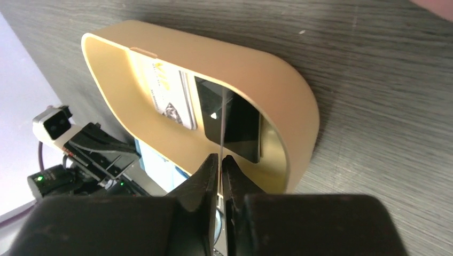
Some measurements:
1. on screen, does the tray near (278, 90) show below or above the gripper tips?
above
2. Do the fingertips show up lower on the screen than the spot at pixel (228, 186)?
no
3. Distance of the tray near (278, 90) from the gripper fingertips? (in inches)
2.6 in
